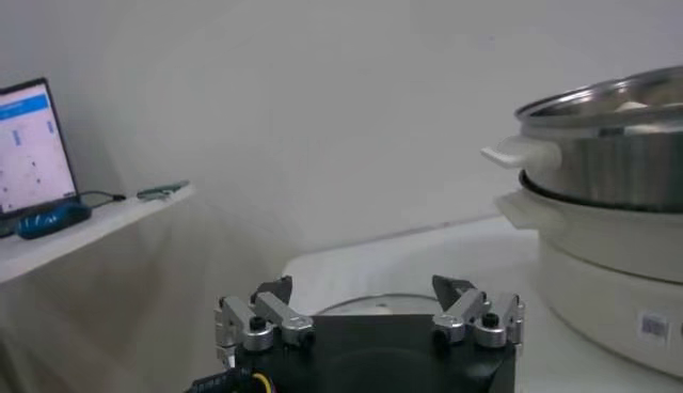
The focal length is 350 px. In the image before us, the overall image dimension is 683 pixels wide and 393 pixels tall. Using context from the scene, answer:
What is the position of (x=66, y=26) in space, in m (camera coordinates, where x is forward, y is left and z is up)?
(0.678, 0.543, 0.338)

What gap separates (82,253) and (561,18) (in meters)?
1.095

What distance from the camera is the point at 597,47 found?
591 millimetres

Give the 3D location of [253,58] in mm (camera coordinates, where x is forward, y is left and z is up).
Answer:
(657, 172, 266)

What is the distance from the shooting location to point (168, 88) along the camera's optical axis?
69.0cm

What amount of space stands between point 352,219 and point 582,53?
504 mm

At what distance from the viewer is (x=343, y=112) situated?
66.7 centimetres

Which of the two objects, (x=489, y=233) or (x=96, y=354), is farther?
(x=96, y=354)

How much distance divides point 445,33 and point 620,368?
53.9 centimetres

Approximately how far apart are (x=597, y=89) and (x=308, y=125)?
1.500ft

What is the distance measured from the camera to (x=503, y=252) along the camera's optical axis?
54.3 centimetres

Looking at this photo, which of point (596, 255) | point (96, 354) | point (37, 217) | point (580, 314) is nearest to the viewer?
point (596, 255)

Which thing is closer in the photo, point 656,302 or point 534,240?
point 656,302

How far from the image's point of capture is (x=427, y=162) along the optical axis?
676 mm

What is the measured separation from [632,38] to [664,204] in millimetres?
517

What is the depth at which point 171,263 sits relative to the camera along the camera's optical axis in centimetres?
79.8

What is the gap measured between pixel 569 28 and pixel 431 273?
47.6cm

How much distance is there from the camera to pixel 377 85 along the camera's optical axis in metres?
0.648

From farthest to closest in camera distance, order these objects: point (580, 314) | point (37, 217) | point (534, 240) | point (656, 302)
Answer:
point (534, 240), point (37, 217), point (580, 314), point (656, 302)

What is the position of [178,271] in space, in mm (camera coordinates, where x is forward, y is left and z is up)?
(803, 382, -165)

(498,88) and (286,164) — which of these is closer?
(498,88)

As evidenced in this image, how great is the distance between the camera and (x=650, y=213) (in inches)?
9.36

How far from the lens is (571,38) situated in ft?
1.941
